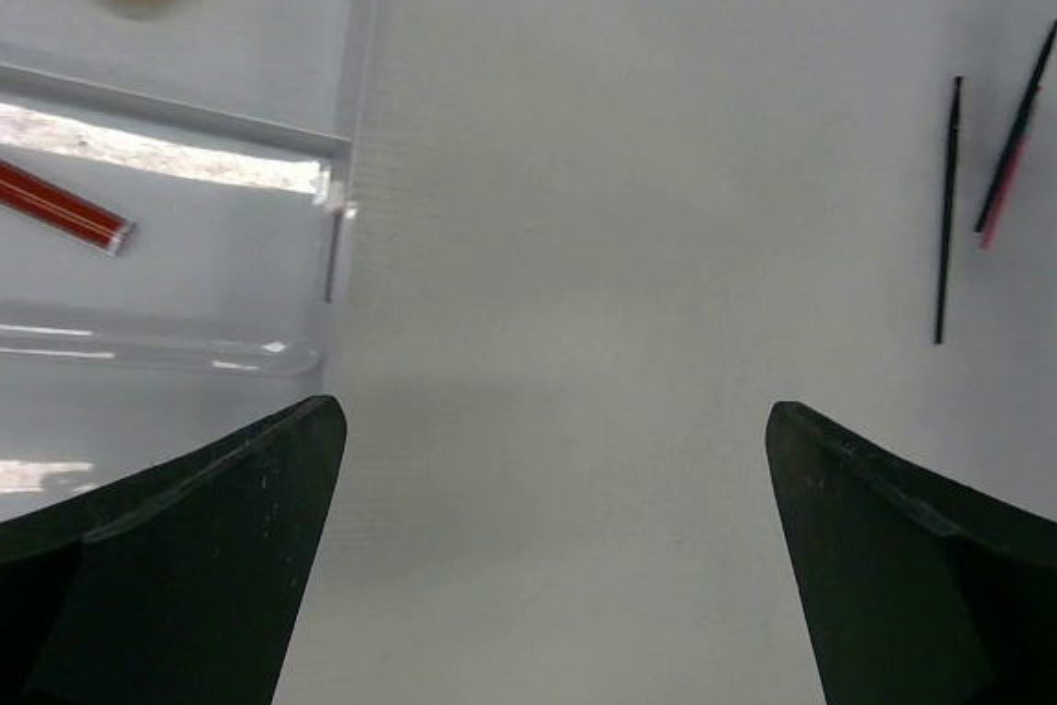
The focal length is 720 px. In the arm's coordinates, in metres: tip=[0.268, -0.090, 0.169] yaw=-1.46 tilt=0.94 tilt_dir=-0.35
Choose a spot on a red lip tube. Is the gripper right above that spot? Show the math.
Red lip tube: at (26, 194)
Going straight down, the gripper lands at: (368, 347)
Error right in the picture ≈ -0.104 m
Error up in the picture ≈ 0.053 m
Picture right, in the arm's axes = (cos(yaw), sin(yaw)) = (cos(-1.46), sin(-1.46)) = (0.111, -0.994)
Picture up, in the arm's axes = (-sin(yaw), cos(yaw)) = (0.994, 0.111)
Move = error right * picture right + error up * picture up = -0.104 * (0.111, -0.994) + 0.053 * (0.994, 0.111) = (0.041, 0.109) m
New position = tip + move = (0.268, -0.090) + (0.041, 0.109) = (0.309, 0.019) m
Distance to move = sqrt(0.041^2 + 0.109^2) = 0.116 m
Lined up (within 0.02 m)? 0.116 >= 0.02, so no
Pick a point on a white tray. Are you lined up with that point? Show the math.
White tray: at (203, 116)
Going straight down, the gripper lands at: (368, 347)
Error right in the picture ≈ -0.055 m
Error up in the picture ≈ 0.081 m
Picture right, in the arm's axes = (cos(yaw), sin(yaw)) = (cos(-1.46), sin(-1.46)) = (0.111, -0.994)
Picture up, in the arm's axes = (-sin(yaw), cos(yaw)) = (0.994, 0.111)
Move = error right * picture right + error up * picture up = -0.055 * (0.111, -0.994) + 0.081 * (0.994, 0.111) = (0.074, 0.064) m
New position = tip + move = (0.268, -0.090) + (0.074, 0.064) = (0.342, -0.026) m
Distance to move = sqrt(0.074^2 + 0.064^2) = 0.098 m
Lined up (within 0.02 m)? 0.098 >= 0.02, so no
